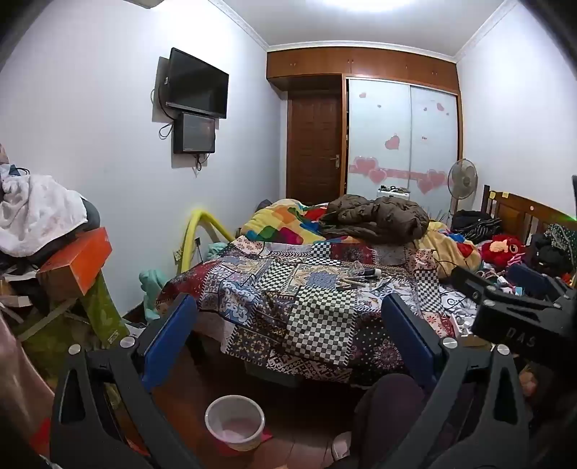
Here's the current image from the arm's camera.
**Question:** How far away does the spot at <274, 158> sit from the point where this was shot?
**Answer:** ~3121 millimeters

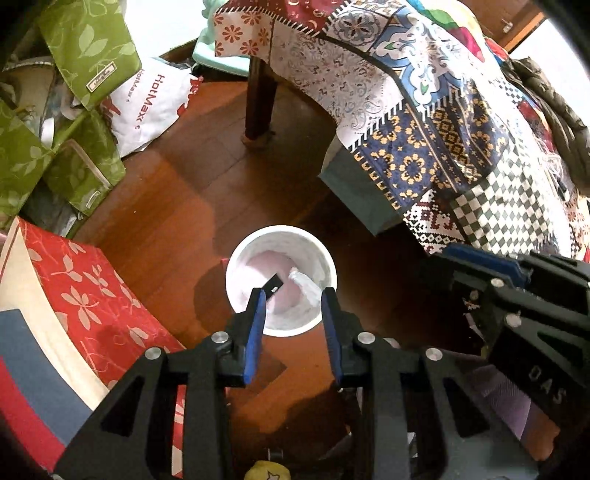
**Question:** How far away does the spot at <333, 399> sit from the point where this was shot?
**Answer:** ~513 millimeters

